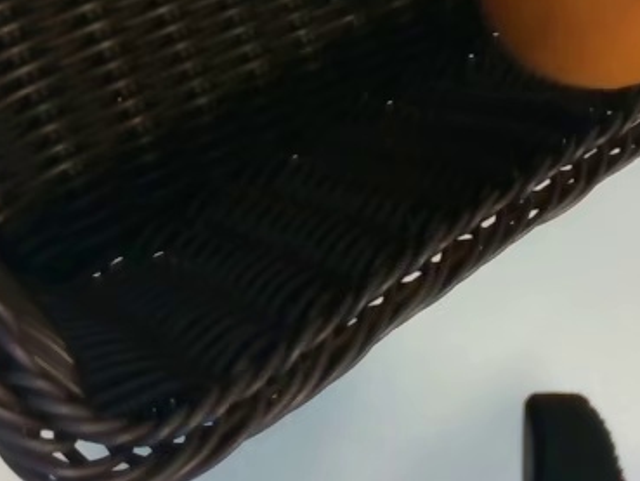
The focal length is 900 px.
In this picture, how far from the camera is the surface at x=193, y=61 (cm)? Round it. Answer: 26 cm.
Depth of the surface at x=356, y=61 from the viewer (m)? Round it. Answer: 0.29 m.
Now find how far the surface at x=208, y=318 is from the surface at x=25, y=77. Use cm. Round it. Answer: 8 cm.
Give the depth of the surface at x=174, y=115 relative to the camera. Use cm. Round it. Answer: 26 cm.
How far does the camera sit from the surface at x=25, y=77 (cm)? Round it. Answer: 23 cm.
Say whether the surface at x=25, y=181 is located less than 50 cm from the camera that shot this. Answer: Yes.
